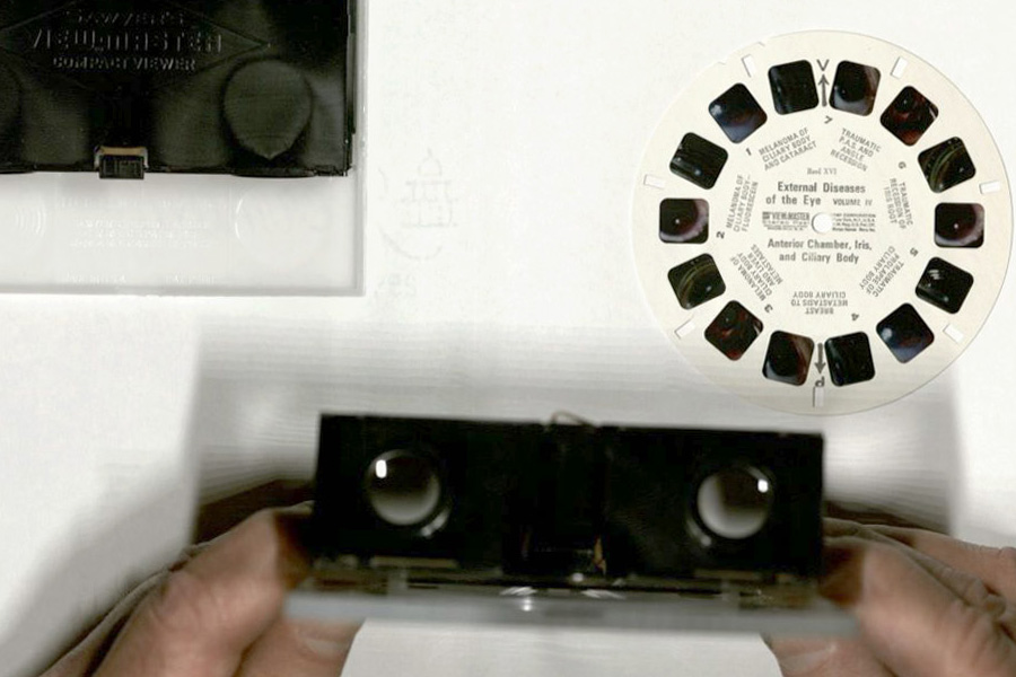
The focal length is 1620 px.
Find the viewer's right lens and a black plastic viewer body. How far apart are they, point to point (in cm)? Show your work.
Viewer's right lens: pixel (403, 489), depth ≈ 32.0 cm
Black plastic viewer body: pixel (567, 502), depth ≈ 31.6 cm
Gap in the image plane ≈ 3.2 cm
Depth gap = 32.0 - 31.6 = 0.4 cm
Total distance = √(gap in the image plane² + depth gap²) = √(3.2² + 0.4²) = 3.2 cm
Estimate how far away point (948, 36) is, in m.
0.364
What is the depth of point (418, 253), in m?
0.363
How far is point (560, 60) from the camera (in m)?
0.362
